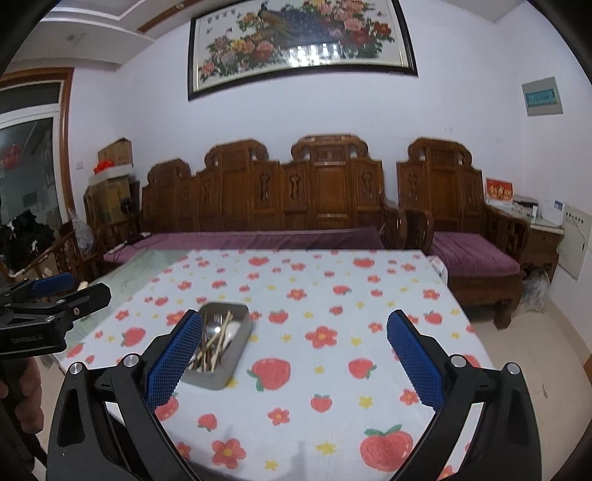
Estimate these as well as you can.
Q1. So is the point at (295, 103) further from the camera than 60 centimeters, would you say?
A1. yes

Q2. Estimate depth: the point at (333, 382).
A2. 34.9 centimeters

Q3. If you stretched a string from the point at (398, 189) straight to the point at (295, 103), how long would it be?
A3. 93.7 centimeters

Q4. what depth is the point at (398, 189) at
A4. 139.5 centimeters

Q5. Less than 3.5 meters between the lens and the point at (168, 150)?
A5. yes

